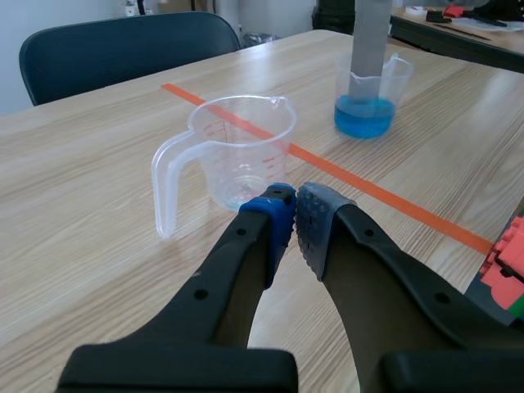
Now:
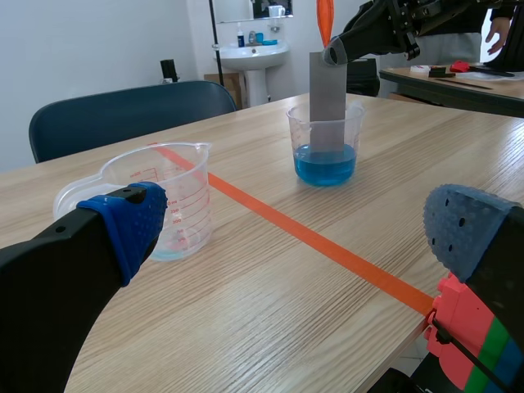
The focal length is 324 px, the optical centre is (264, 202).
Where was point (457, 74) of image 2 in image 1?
[453, 20]
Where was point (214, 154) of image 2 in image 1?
hidden
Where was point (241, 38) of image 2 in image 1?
out of view
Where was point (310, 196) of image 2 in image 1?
[354, 147]
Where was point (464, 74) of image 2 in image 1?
[459, 21]
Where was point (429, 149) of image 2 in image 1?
[446, 102]
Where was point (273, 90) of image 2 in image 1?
[244, 19]
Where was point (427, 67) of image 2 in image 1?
[422, 9]
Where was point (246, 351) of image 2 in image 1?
hidden
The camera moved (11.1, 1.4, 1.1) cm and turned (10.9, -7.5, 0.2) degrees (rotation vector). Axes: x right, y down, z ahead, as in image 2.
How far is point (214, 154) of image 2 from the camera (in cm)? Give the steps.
In image 1: hidden, so can't triangulate
Estimated depth ≈ 52.6 cm
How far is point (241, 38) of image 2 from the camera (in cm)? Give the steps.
In image 1: out of view, so can't triangulate
Estimated depth ≈ 237.6 cm
